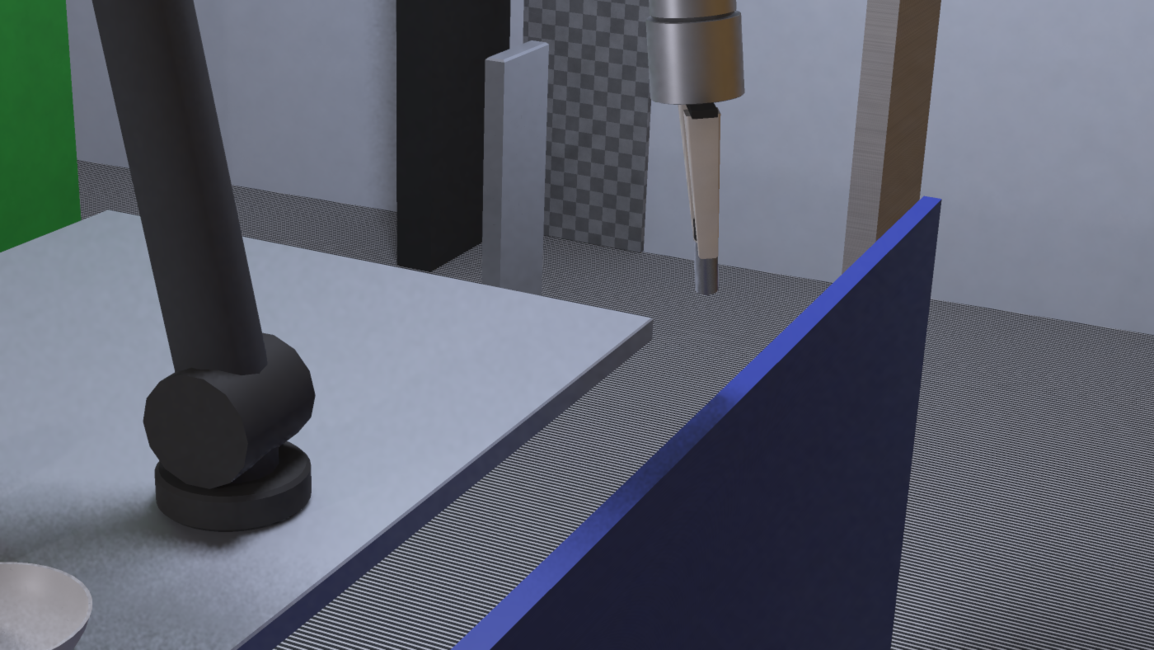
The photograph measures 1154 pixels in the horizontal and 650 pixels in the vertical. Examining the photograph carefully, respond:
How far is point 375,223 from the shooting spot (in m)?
4.69

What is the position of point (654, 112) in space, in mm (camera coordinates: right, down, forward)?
(194, -527, 4412)

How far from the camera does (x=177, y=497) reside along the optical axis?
1.57 m

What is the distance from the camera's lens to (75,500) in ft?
5.31

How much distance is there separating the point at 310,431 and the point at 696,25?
0.68 m

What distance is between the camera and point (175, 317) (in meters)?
1.54

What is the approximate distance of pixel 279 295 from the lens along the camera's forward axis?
2130 millimetres

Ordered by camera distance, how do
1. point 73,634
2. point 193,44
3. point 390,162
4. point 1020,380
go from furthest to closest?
point 390,162, point 1020,380, point 193,44, point 73,634

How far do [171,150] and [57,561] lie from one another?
0.36 m

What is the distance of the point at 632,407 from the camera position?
11.901 feet

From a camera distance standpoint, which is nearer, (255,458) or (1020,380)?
(255,458)

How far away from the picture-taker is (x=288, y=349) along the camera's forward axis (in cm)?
162.1

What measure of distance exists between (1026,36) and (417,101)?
141.2 centimetres

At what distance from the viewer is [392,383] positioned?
1.89 m

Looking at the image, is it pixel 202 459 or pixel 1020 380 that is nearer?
pixel 202 459

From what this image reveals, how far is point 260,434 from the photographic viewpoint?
1.55 m

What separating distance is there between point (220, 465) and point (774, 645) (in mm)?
526

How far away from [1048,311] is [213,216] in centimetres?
303.4

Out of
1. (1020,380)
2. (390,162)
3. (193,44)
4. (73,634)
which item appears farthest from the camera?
(390,162)

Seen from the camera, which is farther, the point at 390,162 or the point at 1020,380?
the point at 390,162

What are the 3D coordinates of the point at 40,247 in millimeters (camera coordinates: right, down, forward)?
(-684, -99, 2264)

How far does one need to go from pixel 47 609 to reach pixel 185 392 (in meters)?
0.23

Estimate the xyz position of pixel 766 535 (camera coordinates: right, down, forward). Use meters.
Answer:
(0.164, 0.182, 1.533)
